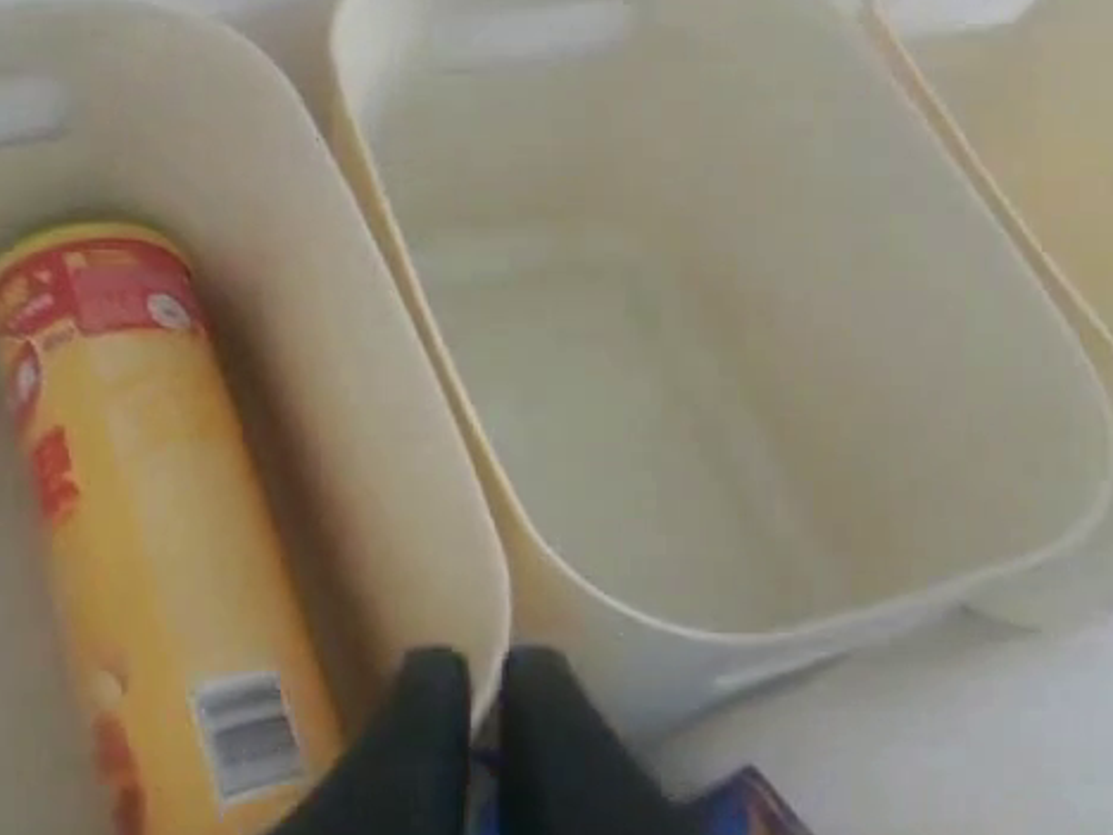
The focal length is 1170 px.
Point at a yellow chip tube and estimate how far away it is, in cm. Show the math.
Position in the image: (153, 545)
Edge pixels: (50, 573), (269, 515)
Apparent span = sqrt((269 - 50)^2 + (573 - 515)^2) = 227 px
Actual span ≈ 6.4 cm
Depth = focal length * actual span / apparent span = 1170 * 6.4 / 227 = 33.0 cm
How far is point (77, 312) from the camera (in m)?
0.365
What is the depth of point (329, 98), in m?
0.353
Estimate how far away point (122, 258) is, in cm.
38.7
